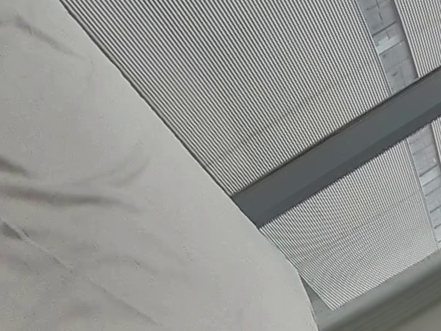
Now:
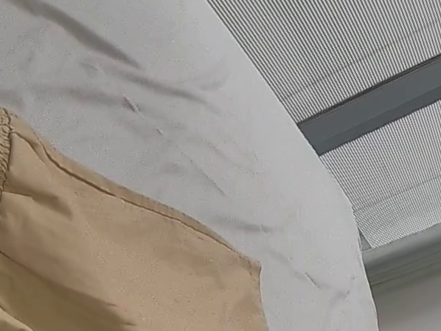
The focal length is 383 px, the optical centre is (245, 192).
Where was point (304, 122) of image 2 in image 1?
[239, 193]
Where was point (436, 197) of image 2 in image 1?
[385, 252]
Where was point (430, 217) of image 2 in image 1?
[380, 272]
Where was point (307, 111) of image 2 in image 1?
[241, 180]
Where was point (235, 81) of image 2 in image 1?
[158, 165]
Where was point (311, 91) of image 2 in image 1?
[243, 156]
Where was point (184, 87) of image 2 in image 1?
[92, 188]
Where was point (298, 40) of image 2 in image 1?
[225, 108]
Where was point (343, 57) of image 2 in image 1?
[274, 123]
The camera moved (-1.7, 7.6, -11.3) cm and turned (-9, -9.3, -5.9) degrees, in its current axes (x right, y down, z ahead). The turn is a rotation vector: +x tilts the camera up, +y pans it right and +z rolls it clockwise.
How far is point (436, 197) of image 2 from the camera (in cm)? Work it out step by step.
Match in image 1: (385, 252)
Lens distortion: too large to triangulate
Estimated depth ≈ 180.9 cm
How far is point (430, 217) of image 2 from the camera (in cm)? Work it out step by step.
Match in image 1: (380, 272)
Lens distortion: too large to triangulate
Estimated depth ≈ 191.1 cm
